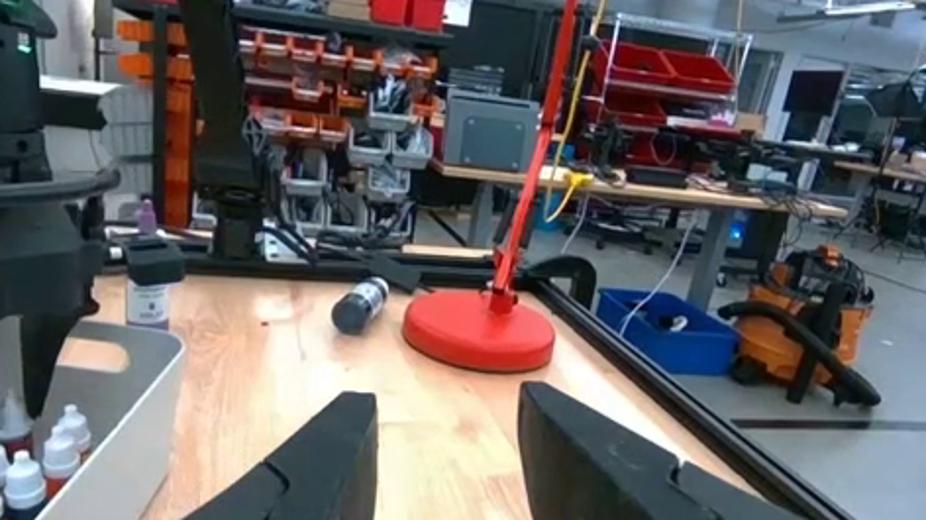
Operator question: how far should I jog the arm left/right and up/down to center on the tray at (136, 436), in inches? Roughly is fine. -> left: 5, down: 4
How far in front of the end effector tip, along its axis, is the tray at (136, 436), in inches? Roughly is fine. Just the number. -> 6
